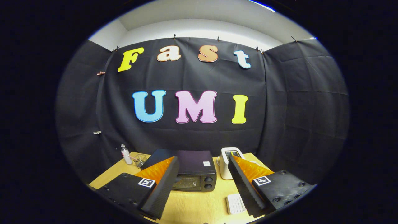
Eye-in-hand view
quick q: the white appliance at (224,166) farther from cam than the toaster oven at (194,174)?
Answer: Yes.
Give the depth of the spot at pixel (259,69) relative to the camera. Roughly is fine. Don't use digits.
Answer: Ninety-six centimetres.
Tell me the distance from the viewpoint to the spot at pixel (223,56). Roughly is fine. Don't use digits.
Answer: Eighty-eight centimetres.
